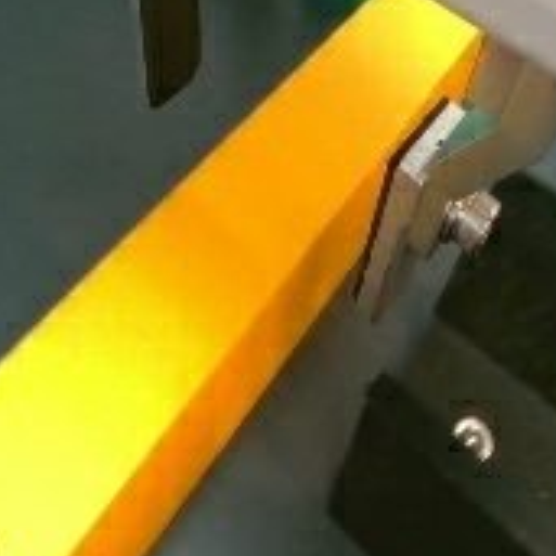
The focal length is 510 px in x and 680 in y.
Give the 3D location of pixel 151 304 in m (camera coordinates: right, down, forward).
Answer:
(-0.030, 0.005, 0.120)

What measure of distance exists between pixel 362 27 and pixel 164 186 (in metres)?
0.083

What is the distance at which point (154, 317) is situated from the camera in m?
0.118

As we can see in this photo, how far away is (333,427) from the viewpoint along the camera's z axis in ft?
0.490

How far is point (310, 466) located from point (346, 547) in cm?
1.8

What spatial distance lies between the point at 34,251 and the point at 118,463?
9.3 cm

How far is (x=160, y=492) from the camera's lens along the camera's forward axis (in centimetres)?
11.7

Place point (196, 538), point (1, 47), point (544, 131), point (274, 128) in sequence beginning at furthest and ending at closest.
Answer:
point (1, 47), point (274, 128), point (196, 538), point (544, 131)

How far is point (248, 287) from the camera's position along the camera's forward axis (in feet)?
0.407

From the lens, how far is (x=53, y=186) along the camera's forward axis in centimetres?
18.4

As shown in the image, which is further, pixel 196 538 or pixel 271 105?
pixel 271 105

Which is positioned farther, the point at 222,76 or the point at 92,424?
the point at 222,76

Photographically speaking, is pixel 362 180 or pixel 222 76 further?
pixel 222 76

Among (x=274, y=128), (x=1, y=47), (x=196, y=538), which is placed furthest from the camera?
(x=1, y=47)

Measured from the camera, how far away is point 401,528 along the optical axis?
4.50 inches

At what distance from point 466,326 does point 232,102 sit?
0.377 ft

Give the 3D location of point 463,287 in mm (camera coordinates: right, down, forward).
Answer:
(55, 2, 158)

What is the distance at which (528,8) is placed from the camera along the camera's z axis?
5.6 cm

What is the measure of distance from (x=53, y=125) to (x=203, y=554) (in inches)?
5.59

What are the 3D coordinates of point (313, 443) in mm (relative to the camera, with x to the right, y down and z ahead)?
(10, 35, 146)

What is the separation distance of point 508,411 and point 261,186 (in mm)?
84

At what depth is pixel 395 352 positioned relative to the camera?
16.3 centimetres

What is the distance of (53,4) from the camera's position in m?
0.240
